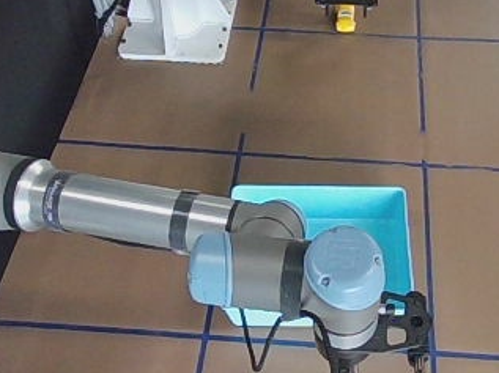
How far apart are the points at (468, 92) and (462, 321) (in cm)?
56.6
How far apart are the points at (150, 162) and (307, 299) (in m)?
0.777
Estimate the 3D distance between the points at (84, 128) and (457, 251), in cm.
84.6
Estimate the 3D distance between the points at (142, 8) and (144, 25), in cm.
4.2
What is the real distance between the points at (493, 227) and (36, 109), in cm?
106.2
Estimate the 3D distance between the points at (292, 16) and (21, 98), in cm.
67.6
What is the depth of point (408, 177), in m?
1.222
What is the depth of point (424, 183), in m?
1.214
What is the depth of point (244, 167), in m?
1.233
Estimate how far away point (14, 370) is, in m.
0.990
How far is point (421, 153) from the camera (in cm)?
126.1
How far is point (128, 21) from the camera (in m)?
1.473
